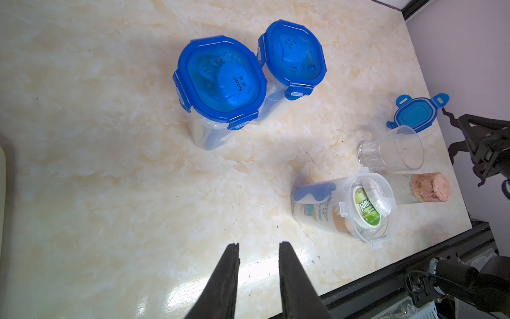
Estimate depth: the green label at (369, 214). around 202 millimetres
Width of the blue lid at (220, 81) please. around 84 millimetres
